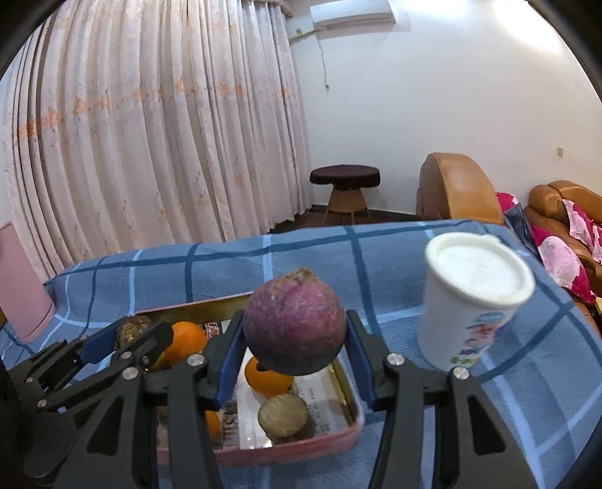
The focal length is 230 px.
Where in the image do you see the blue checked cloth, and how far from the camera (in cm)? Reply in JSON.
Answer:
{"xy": [339, 256], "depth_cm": 25.8}

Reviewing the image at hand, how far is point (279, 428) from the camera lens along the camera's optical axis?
0.115 m

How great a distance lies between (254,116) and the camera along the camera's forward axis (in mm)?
1611

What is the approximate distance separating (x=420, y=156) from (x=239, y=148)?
167.6cm

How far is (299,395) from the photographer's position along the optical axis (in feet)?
0.536

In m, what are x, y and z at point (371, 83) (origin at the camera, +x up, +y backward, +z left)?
(1.685, -1.664, -0.743)

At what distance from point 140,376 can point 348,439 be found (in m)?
0.115

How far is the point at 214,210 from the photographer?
1441 mm

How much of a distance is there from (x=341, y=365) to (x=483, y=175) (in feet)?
4.071

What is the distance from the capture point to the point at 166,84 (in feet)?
2.884

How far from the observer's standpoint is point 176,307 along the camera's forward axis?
0.698 feet

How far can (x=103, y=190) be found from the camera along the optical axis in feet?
2.571

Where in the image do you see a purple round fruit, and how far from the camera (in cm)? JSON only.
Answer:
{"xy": [294, 327], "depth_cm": 8.7}

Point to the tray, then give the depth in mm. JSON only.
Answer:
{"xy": [354, 425], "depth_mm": 99}

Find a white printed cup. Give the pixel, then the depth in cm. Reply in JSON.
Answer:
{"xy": [474, 297], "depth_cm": 10.8}

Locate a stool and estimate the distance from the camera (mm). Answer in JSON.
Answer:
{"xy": [344, 188], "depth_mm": 1869}

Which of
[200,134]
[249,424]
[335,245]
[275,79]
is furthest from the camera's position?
[275,79]

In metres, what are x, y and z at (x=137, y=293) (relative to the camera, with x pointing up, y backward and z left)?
(-0.052, -0.273, 0.224)

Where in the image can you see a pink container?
[21,286]

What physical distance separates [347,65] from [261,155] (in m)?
1.315

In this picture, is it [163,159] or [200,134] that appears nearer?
[163,159]

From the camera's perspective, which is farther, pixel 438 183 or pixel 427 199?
pixel 427 199

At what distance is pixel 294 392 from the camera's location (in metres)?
0.167
